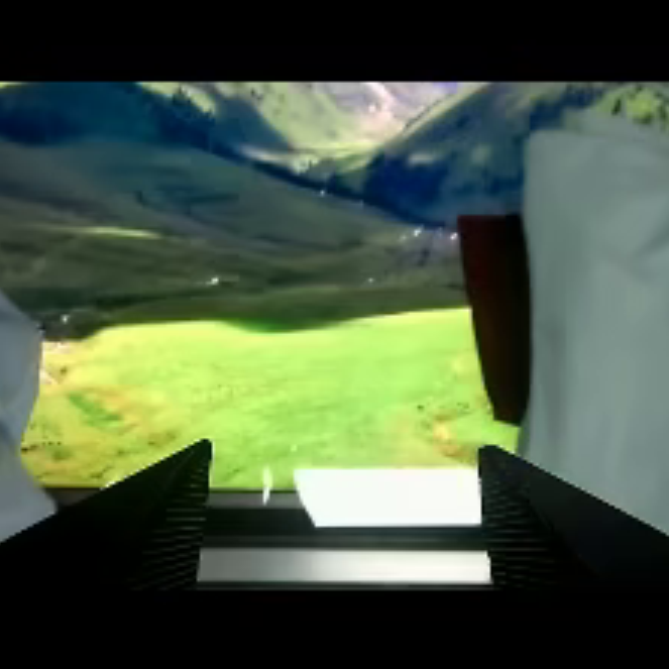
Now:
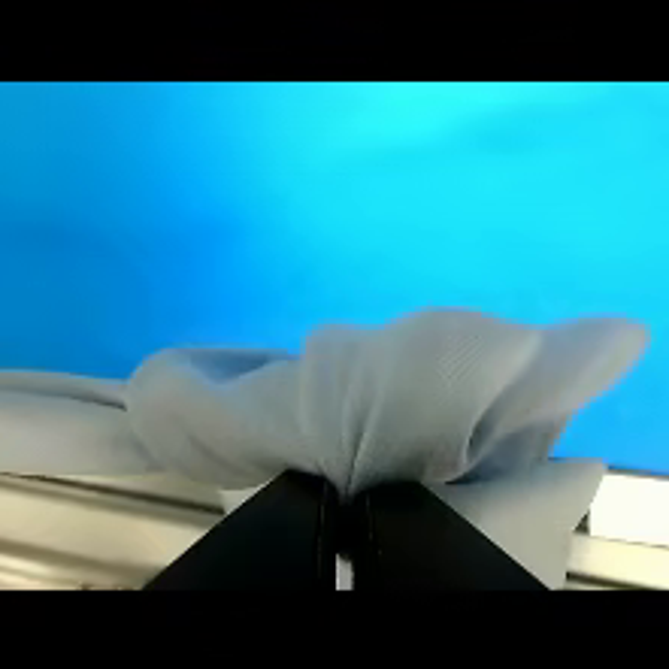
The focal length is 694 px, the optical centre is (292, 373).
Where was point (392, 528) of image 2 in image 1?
on the gripper
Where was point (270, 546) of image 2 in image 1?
on the gripper
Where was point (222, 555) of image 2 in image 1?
on the gripper
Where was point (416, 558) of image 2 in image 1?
on the gripper
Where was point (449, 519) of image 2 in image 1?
on the gripper
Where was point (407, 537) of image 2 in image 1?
on the gripper
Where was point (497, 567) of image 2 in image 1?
on the gripper
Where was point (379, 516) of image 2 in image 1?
on the gripper
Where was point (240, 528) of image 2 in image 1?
on the gripper
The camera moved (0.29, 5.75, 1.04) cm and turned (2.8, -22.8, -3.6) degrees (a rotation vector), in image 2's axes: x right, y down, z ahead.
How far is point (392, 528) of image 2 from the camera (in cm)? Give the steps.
In image 1: it moves with the camera, so can't triangulate
Depth ≈ 12.8 cm
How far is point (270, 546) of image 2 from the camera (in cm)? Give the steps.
In image 1: it moves with the camera, so can't triangulate
Depth ≈ 11.6 cm
